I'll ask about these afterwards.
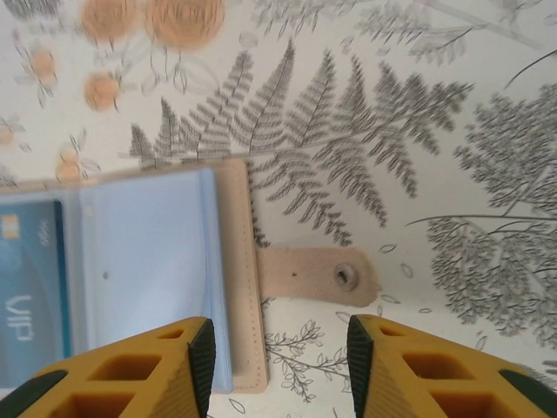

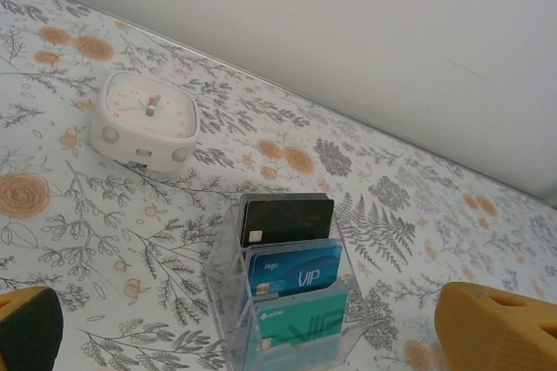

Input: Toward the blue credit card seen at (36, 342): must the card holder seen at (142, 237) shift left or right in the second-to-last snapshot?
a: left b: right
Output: a
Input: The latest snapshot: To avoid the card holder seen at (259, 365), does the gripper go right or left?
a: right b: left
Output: b
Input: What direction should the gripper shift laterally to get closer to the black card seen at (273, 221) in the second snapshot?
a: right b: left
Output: a
